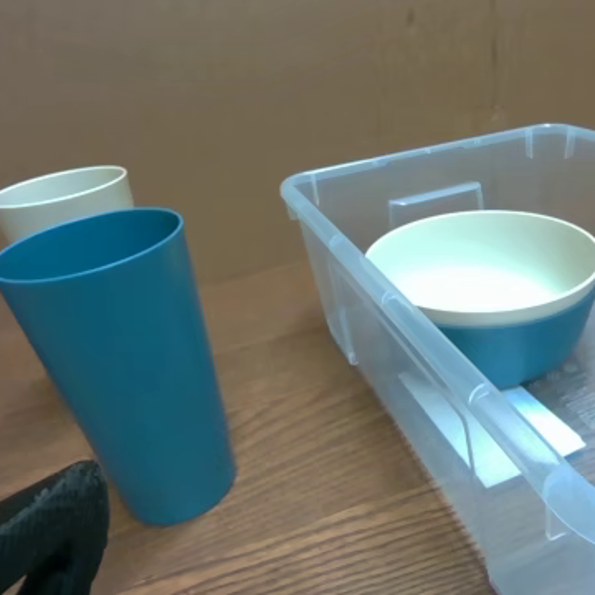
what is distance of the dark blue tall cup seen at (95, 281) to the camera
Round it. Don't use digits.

twenty-three centimetres

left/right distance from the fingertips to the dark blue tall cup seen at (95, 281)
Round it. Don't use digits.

twelve centimetres to the left

